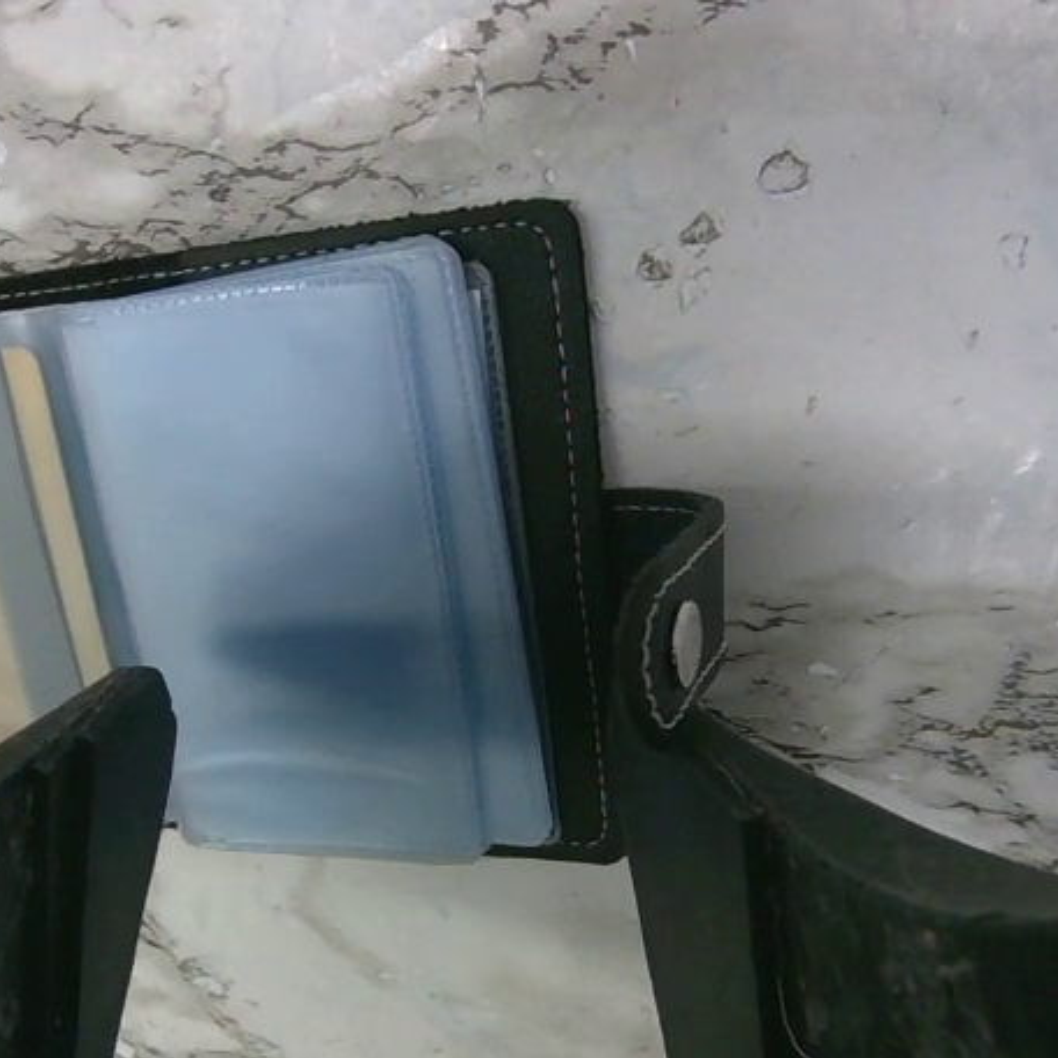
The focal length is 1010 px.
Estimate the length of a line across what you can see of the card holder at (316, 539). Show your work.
True span ≈ 9.9 cm
Edge pixels: (139, 261), (198, 841)
Span in pixels = √((198 − 139)² + (841 − 261)²) = 583 px
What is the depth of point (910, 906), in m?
0.062
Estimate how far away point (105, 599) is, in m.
0.169
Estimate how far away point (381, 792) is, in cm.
16.6
